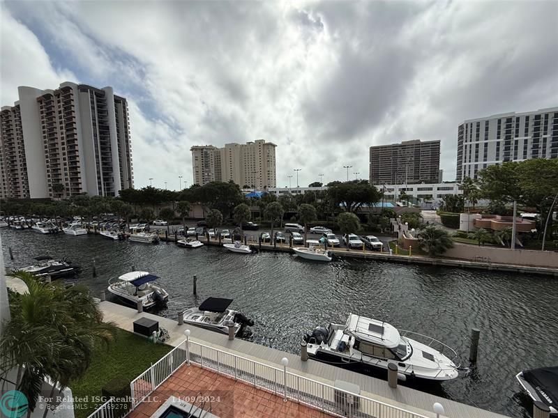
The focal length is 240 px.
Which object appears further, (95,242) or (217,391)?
(95,242)

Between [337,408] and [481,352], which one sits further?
[481,352]

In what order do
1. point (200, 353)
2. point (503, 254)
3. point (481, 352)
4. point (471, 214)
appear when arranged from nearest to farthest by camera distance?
point (200, 353), point (481, 352), point (503, 254), point (471, 214)

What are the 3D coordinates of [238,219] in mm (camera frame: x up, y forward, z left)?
(-1686, 39688, 6687)

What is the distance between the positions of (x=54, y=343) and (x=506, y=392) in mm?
15977

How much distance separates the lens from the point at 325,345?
1195cm

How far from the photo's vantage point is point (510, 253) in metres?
25.0

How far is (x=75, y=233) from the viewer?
47000 millimetres

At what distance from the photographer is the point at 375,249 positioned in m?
31.0

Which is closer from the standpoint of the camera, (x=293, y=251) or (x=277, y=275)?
(x=277, y=275)

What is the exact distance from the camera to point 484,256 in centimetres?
2580

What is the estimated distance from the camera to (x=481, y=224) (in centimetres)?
3509

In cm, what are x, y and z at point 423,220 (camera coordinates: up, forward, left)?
(-233, 4825, -2934)

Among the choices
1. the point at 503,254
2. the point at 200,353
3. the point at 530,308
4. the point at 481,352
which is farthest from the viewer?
the point at 503,254

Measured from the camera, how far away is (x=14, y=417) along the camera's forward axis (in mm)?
4910

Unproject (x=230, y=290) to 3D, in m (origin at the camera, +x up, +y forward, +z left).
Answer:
(-7.06, 20.50, 4.17)

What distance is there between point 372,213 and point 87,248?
50.8 metres

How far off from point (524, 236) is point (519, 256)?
8.74m

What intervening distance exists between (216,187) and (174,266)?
30.1 m

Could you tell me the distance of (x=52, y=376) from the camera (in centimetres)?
467

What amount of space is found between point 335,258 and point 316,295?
1084cm

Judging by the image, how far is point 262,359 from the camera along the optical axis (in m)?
10.9

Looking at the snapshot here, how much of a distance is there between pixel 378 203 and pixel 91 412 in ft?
183
